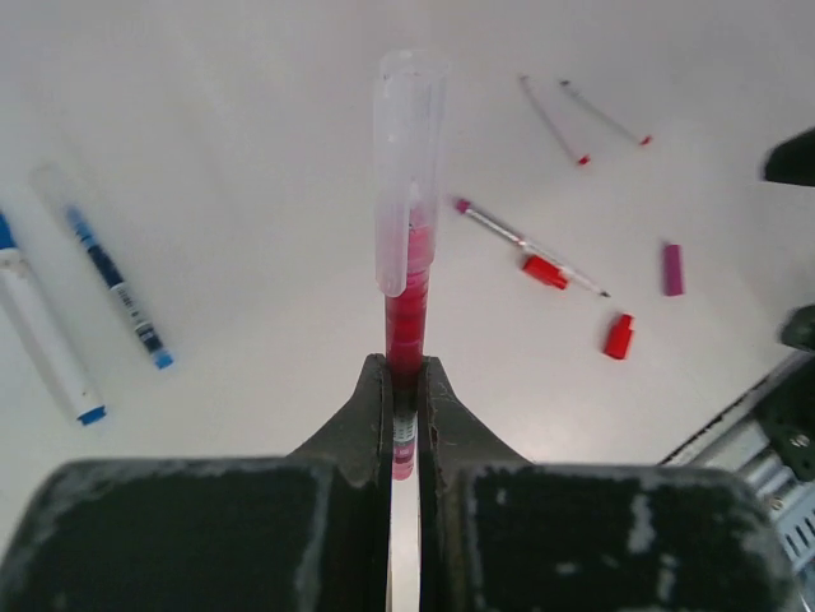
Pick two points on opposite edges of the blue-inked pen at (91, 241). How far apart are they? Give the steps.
True size ≈ 14.5 cm
Opposite edges: (40, 168), (172, 358)
Apparent size = sqrt((172 - 40)^2 + (358 - 168)^2) = 231 px
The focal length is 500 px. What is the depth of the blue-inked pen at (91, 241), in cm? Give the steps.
Depth = focal length * true size / apparent size = 500 * 14.5 / 231 = 31.4 cm
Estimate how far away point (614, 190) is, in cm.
39.7
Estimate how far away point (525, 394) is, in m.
0.35
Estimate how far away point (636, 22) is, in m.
0.43
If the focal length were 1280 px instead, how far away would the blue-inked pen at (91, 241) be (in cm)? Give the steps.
Depth = focal length * true size / apparent size = 1280 * 14.5 / 231 = 80.3 cm
